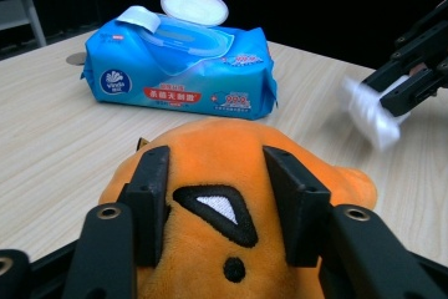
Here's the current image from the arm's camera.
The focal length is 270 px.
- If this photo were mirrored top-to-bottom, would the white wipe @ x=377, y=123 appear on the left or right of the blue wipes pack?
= right
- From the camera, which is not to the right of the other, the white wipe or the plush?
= the plush
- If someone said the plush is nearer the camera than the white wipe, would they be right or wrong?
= right
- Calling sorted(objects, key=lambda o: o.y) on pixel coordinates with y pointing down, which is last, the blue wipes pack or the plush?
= the plush
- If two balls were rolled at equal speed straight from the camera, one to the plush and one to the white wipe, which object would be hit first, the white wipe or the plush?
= the plush
